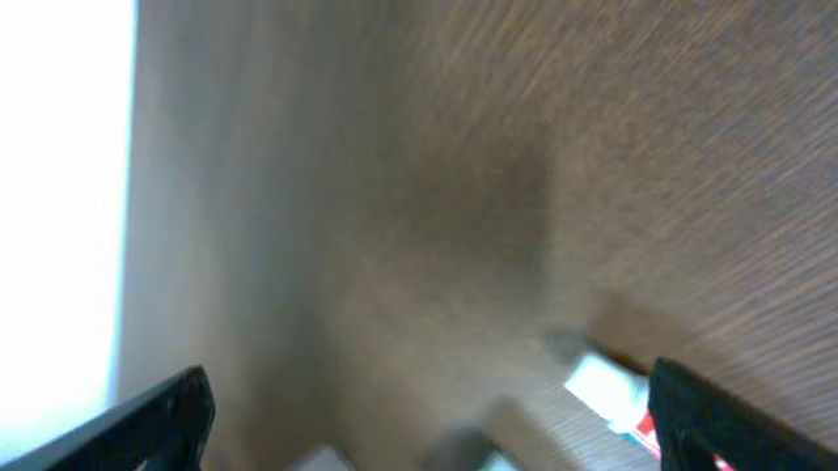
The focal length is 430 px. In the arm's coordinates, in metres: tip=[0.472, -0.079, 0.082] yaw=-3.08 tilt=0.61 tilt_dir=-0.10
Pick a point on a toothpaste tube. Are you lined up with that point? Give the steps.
Toothpaste tube: at (612, 390)
Where the gripper would land, going straight down: (548, 260)
Gap right in the image ≈ 0.032 m
Gap up in the image ≈ -0.036 m
Image right, in the arm's axes = (cos(yaw), sin(yaw)) = (cos(-3.08), sin(-3.08)) = (-0.998, -0.062)
Image up, in the arm's axes = (-sin(yaw), cos(yaw)) = (0.062, -0.998)
Move = gap right × image right + gap up × image up = 0.032 × (-0.998, -0.062) + (-0.036) × (0.062, -0.998) = (-0.034, 0.034) m
Goal = tip + move = (0.472, -0.079) + (-0.034, 0.034) = (0.438, -0.045) m
Distance to move = √((-0.034)² + 0.034²) = 0.048 m
Lined up (within 0.02 m)? 0.048 ≥ 0.02, so no
